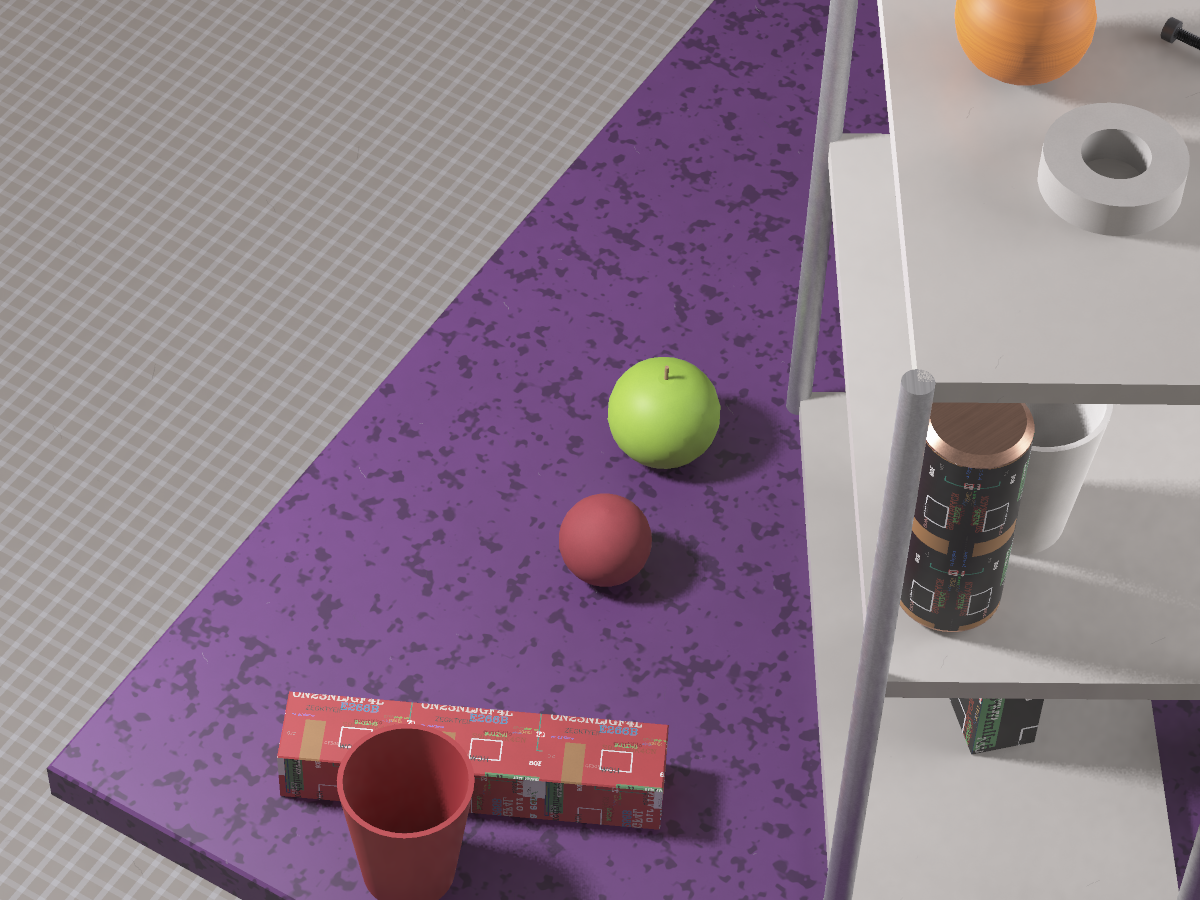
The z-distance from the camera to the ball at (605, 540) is 6.1 feet.
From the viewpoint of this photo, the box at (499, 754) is 5.8 feet away.
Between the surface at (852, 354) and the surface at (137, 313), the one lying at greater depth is the surface at (137, 313).
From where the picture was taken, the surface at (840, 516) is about 6.3 feet away.
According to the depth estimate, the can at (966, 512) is 5.0 feet from the camera.
